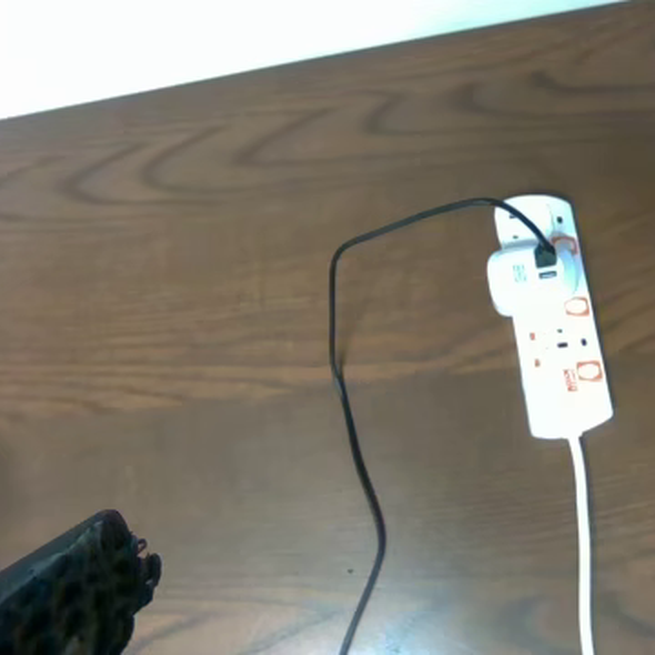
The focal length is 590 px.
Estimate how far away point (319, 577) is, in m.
0.482
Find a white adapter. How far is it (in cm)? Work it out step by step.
Position in the image: (543, 297)
Edge pixels: (520, 197), (570, 438)
Apparent size = √((570 − 520)² + (438 − 197)²) = 246 px
Real size ≈ 20.6 cm
Depth = focal length × real size / apparent size = 590 × 20.6 / 246 = 49.4 cm
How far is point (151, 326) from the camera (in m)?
0.567
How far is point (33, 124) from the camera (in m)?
0.655
